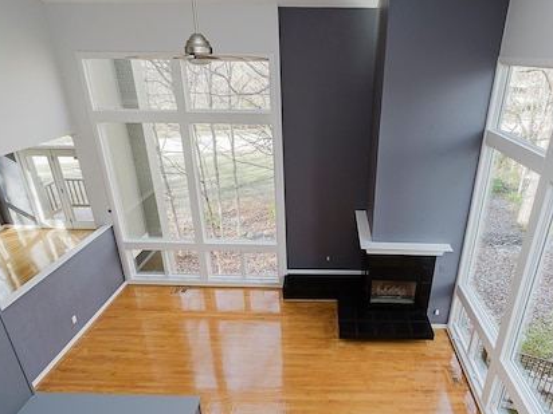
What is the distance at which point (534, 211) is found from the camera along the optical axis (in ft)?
9.42

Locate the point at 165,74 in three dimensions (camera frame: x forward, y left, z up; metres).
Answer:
(5.37, 1.49, 1.84)

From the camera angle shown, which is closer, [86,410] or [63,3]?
[86,410]

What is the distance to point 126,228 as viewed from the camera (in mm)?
6331

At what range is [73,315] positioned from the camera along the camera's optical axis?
5323mm

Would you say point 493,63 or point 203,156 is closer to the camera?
point 493,63

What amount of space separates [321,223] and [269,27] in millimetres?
2866

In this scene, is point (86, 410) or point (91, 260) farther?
point (91, 260)

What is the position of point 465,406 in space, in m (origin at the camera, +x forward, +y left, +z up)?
(3.81, -2.16, -2.29)

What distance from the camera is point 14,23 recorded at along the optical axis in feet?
15.3

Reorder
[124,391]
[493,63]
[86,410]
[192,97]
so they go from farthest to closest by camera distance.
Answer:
[192,97]
[124,391]
[493,63]
[86,410]

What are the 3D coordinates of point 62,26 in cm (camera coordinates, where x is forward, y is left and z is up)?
(518, 268, 232)

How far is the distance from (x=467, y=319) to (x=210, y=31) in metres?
5.16

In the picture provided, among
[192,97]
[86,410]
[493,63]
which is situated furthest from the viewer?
[192,97]

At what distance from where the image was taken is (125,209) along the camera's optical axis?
245 inches

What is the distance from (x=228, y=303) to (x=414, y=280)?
2926 millimetres

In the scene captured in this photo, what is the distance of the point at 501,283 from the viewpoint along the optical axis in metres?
3.64

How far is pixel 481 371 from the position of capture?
402 centimetres

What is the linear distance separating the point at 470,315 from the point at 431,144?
2.19m

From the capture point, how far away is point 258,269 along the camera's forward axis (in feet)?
20.7

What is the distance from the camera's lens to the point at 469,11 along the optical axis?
348 cm

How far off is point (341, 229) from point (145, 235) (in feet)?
10.8

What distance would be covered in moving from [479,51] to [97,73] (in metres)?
5.01
